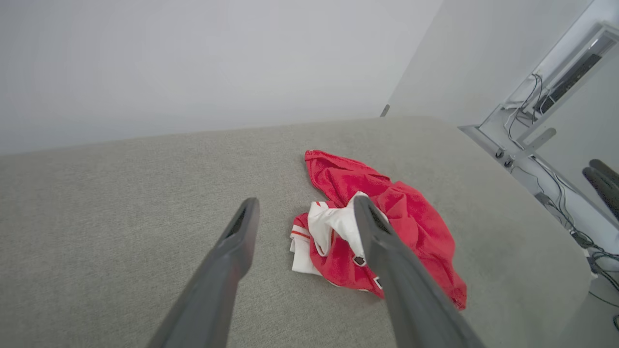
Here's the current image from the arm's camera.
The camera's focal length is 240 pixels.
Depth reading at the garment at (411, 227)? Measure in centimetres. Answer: I'd say 22.5cm.
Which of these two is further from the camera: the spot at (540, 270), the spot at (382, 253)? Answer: The spot at (540, 270), by depth.
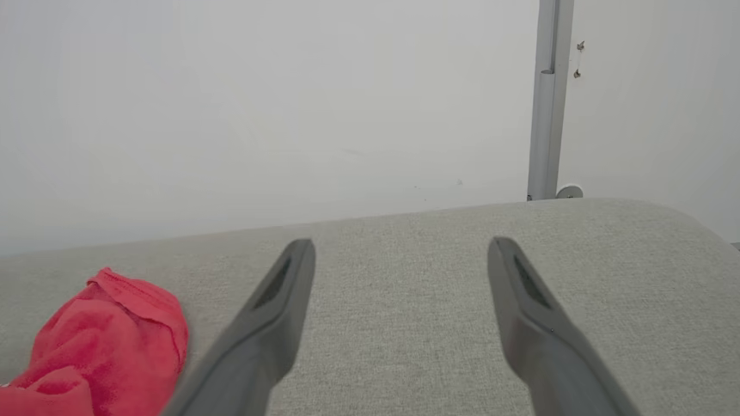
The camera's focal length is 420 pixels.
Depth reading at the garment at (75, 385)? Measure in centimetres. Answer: I'd say 23.3cm.
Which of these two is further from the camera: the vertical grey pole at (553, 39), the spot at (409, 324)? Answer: The vertical grey pole at (553, 39), by depth.
